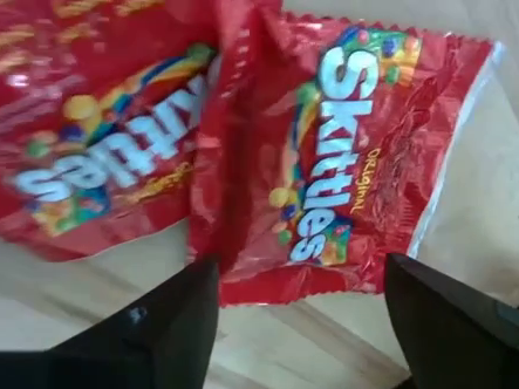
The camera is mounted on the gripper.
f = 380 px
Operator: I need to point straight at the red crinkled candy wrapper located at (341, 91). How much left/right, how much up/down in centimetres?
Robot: 0 cm to the right / 5 cm up
